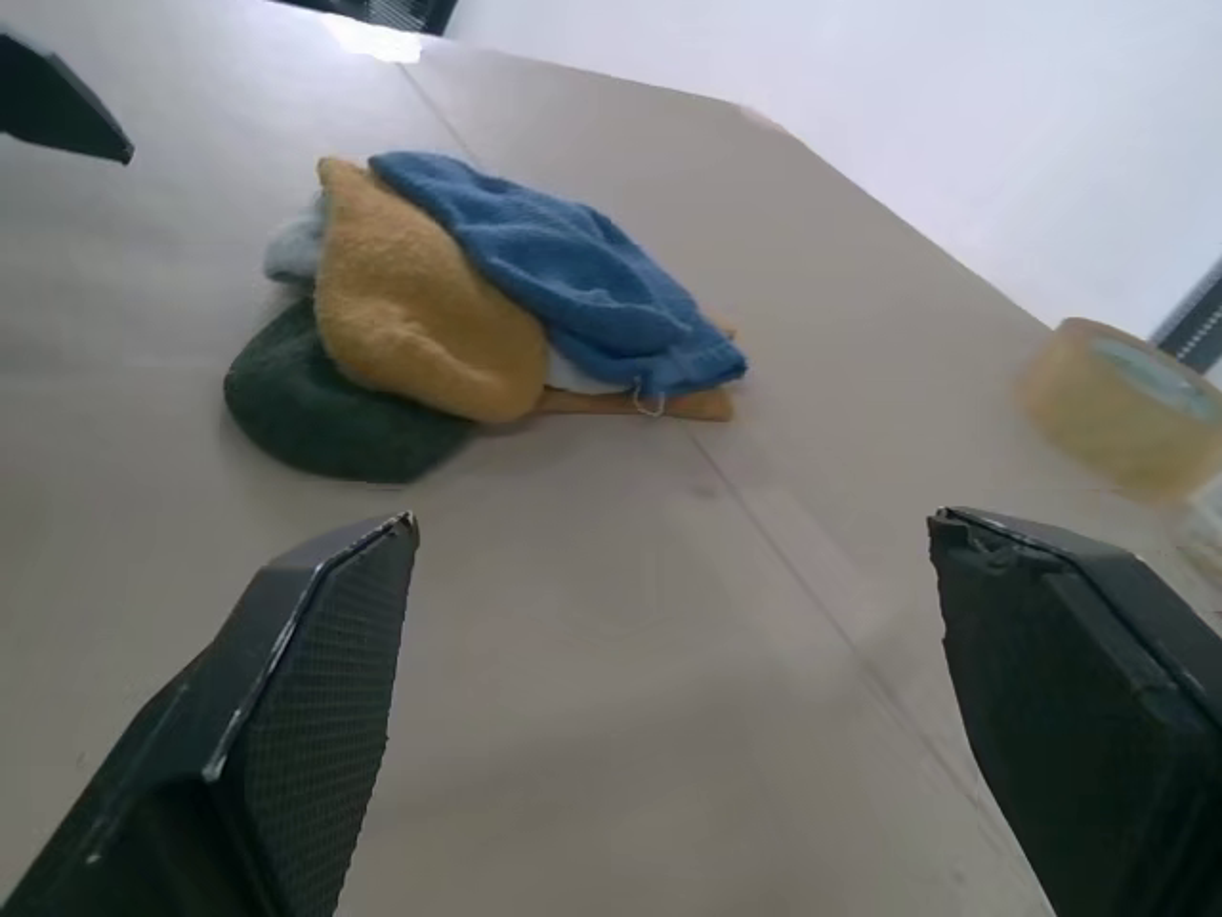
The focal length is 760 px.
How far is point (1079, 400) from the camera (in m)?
0.41
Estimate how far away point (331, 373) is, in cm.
22.5
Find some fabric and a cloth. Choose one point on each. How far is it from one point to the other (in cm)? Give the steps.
Fabric: pixel (413, 323), depth ≈ 24.7 cm
Cloth: pixel (617, 314), depth ≈ 27.5 cm
Gap across the image ≈ 6.8 cm
Depth gap = 27.5 − 24.7 = 2.8 cm
Total distance = √(gap across the image² + depth gap²) = √(6.8² + 2.8²) = 7.4 cm
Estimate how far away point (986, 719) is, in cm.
8.4
